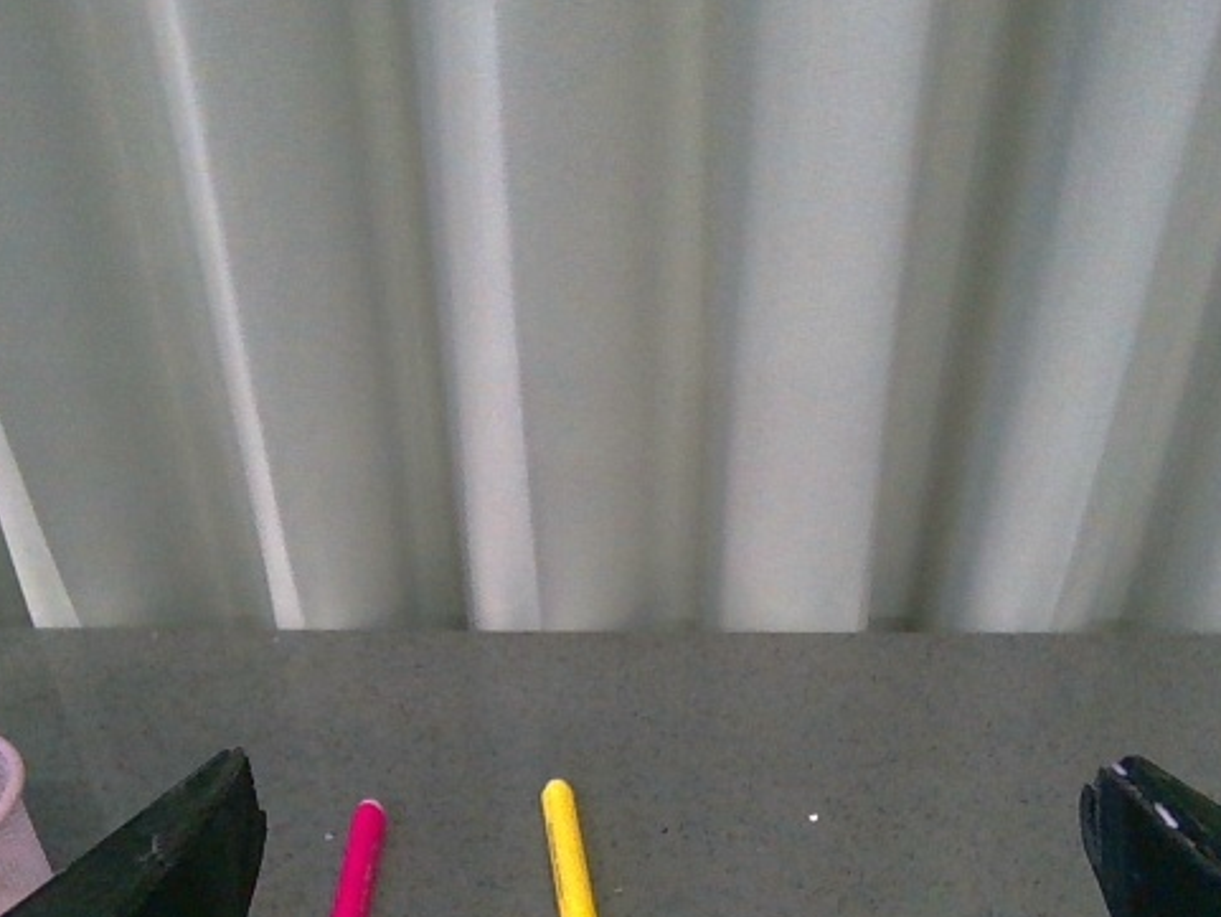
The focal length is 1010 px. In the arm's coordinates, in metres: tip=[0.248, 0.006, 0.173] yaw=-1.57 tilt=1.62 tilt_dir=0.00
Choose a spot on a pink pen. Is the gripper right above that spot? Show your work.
Pink pen: pixel (356, 887)
Where the gripper would land: below the picture
Offset right in the picture ≈ -0.114 m
Offset up in the picture ≈ 0.255 m
Picture right, in the arm's axes = (cos(yaw), sin(yaw)) = (cos(-1.57), sin(-1.57)) = (0.001, -1.000)
Picture up, in the arm's axes = (-sin(yaw), cos(yaw)) = (1.000, 0.001)
Move = offset right × picture right + offset up × picture up = -0.114 × (0.001, -1.000) + 0.255 × (1.000, 0.001) = (0.255, 0.114) m
Target = tip + move = (0.248, 0.006) + (0.255, 0.114) = (0.503, 0.120) m
Distance to move = √(0.255² + 0.114²) = 0.279 m
Lined up (within 0.02 m)? 0.279 ≥ 0.02, so no
